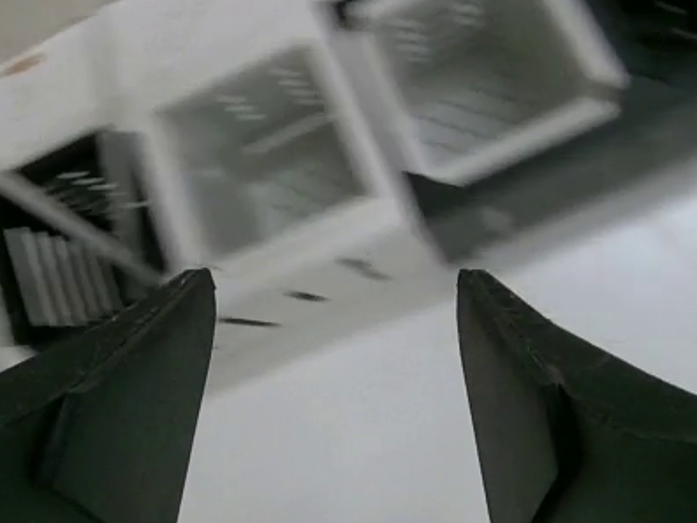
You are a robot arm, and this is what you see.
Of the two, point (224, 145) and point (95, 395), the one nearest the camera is point (95, 395).
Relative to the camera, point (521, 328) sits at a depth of 10.5 centimeters.
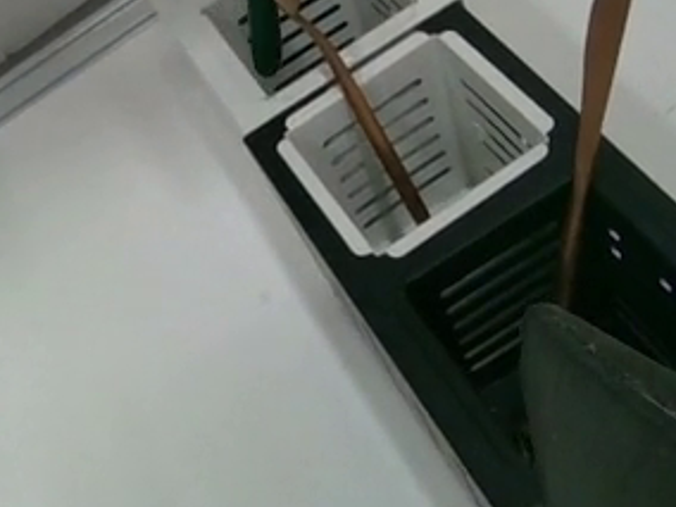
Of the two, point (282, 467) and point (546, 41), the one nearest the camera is point (282, 467).
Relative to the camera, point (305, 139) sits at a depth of 38.2 centimeters.
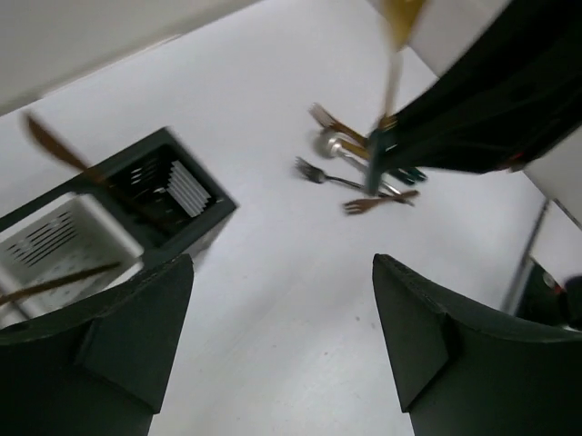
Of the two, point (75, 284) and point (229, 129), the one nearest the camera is point (75, 284).
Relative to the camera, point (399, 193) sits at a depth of 61.3 centimeters.
